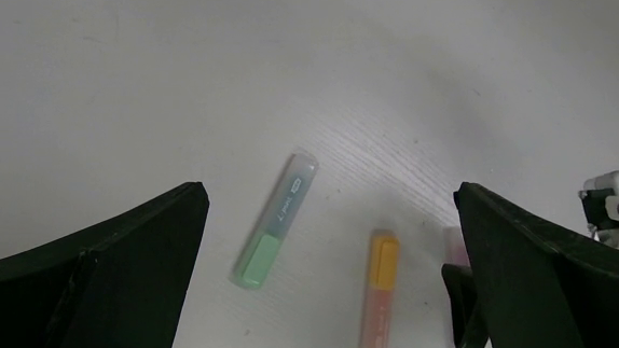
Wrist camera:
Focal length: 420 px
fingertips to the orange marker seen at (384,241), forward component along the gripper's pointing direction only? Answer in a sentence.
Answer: Along the tool axis, the orange marker seen at (384,241) sits beyond the tool tip by 3 inches.
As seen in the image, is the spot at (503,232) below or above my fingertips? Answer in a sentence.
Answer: In the image, the spot at (503,232) is below the fingertips.
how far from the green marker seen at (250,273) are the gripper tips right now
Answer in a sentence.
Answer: The green marker seen at (250,273) sits 9 inches from the gripper's fingertips.
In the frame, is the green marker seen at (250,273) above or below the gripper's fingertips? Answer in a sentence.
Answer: In the frame, the green marker seen at (250,273) is below the gripper's fingertips.
